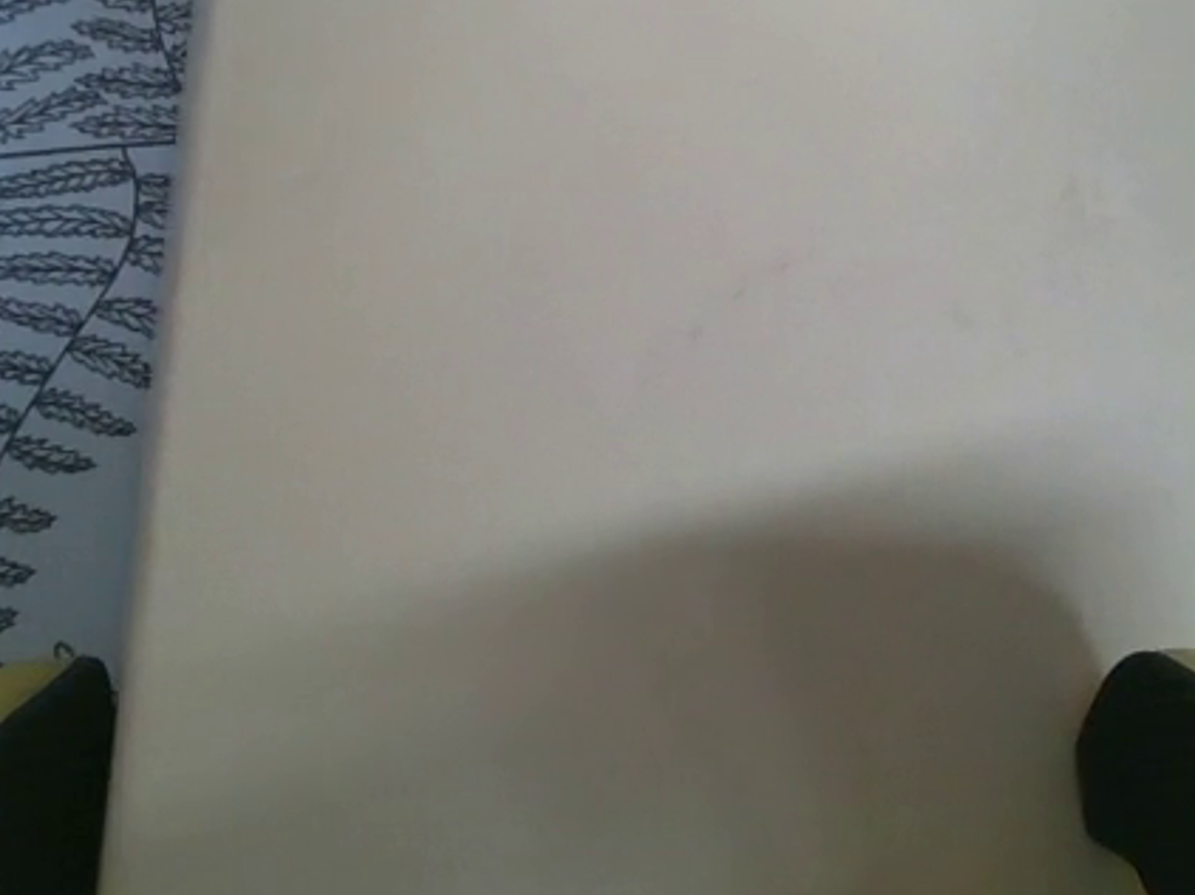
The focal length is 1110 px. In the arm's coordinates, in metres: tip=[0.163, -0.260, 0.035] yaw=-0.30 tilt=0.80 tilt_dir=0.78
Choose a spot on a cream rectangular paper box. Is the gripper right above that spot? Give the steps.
Cream rectangular paper box: pixel (709, 194)
Spot straight below the gripper: (625, 711)
Offset right in the picture: about 0.006 m
Offset up in the picture: about 0.045 m
Picture right, in the arm's axes = (cos(yaw), sin(yaw)) = (cos(-0.30), sin(-0.30)) = (0.955, -0.296)
Picture up, in the arm's axes = (-sin(yaw), cos(yaw)) = (0.296, 0.955)
Move = offset right * picture right + offset up * picture up = 0.006 * (0.955, -0.296) + 0.045 * (0.296, 0.955) = (0.019, 0.041) m
New position = tip + move = (0.163, -0.260) + (0.019, 0.041) = (0.182, -0.219) m
Distance to move = sqrt(0.019^2 + 0.041^2) = 0.045 m
Lined up (within 0.02 m)? 0.045 >= 0.02, so no
